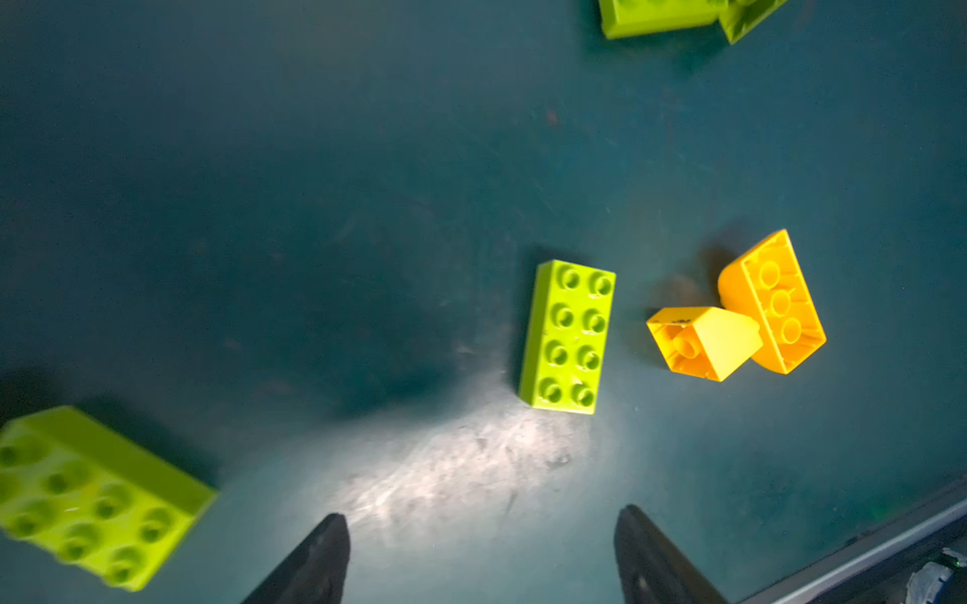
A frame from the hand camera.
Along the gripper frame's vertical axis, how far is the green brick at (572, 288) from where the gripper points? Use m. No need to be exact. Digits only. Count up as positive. 0.03
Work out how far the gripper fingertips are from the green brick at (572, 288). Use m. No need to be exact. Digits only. 0.09
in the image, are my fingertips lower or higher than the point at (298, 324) lower
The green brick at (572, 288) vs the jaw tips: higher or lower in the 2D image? higher
